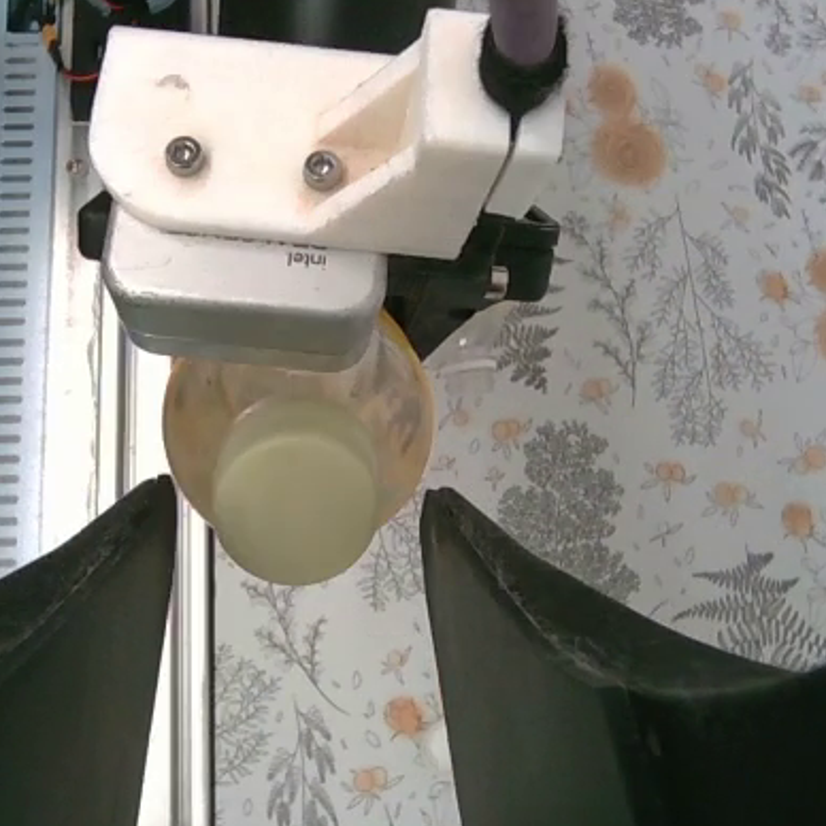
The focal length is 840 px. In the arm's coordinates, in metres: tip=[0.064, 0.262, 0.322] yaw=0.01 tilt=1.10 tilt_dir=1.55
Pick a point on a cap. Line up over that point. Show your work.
Cap: at (292, 499)
Going straight down, the gripper lands at: (296, 502)
Error right in the picture ≈ -0.001 m
Error up in the picture ≈ 0.001 m
Picture right, in the arm's axes = (cos(yaw), sin(yaw)) = (cos(0.01), sin(0.01)) = (1.000, 0.010)
Picture up, in the arm's axes = (-sin(yaw), cos(yaw)) = (-0.010, 1.000)
Move = error right * picture right + error up * picture up = -0.001 * (1.000, 0.010) + 0.001 * (-0.010, 1.000) = (-0.001, 0.001) m
Goal = tip + move = (0.064, 0.262) + (-0.001, 0.001) = (0.063, 0.263) m
Distance to move = sqrt((-0.001)^2 + 0.001^2) = 0.001 m
Lined up to begin with (within 0.02 m)? 0.001 < 0.02, so yes
